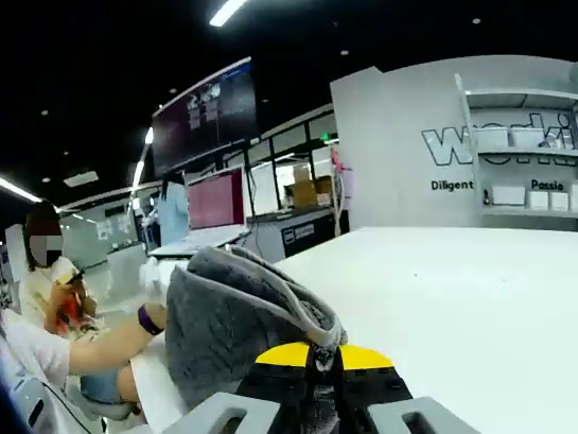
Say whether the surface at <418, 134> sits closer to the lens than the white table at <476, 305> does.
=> no
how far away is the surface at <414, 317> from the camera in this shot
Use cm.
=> 31.0 centimetres
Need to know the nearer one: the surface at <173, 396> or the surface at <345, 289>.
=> the surface at <173, 396>
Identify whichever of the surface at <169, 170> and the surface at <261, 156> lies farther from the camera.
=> the surface at <261, 156>
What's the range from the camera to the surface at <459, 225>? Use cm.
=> 202.3 centimetres
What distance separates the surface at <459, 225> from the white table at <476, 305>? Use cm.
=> 236.1 centimetres
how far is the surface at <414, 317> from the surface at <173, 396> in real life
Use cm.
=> 40.5 centimetres
